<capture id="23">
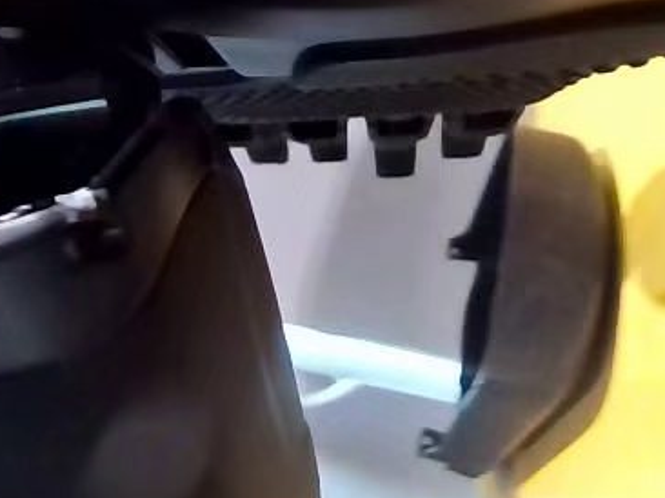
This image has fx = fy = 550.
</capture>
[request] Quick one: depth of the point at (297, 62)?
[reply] I'd estimate 67 mm.
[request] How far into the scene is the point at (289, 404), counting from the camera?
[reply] 84 mm.
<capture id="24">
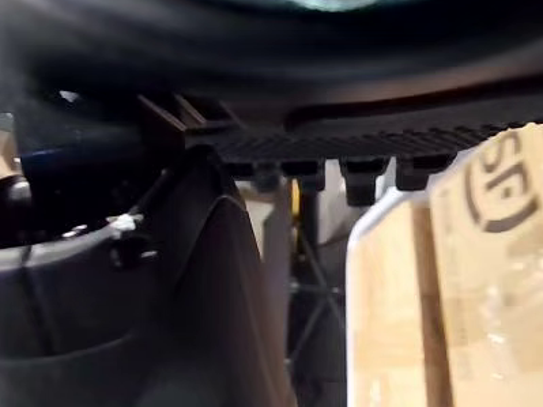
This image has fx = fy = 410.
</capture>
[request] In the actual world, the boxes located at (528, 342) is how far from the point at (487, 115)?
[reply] My estimate is 228 mm.
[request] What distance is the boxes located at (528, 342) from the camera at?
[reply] Its depth is about 234 mm.
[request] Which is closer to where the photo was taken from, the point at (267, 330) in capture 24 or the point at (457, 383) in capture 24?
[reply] Pretty sure it's the point at (267, 330) in capture 24.
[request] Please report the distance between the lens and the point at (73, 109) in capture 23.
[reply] About 59 mm from the camera.
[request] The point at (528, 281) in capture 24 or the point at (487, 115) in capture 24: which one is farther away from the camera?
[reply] Looks like the point at (528, 281) in capture 24.
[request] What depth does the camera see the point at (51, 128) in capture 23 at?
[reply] The point at (51, 128) in capture 23 sits about 60 mm away.
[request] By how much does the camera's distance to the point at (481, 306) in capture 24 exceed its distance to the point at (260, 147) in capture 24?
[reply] Estimated 194 mm.
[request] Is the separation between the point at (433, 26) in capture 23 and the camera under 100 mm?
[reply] Yes
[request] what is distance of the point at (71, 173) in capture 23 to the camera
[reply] About 62 mm from the camera.
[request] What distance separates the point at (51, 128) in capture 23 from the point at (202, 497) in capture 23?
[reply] Estimated: 46 mm.
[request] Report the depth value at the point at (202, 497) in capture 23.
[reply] The camera is 67 mm from the point at (202, 497) in capture 23.
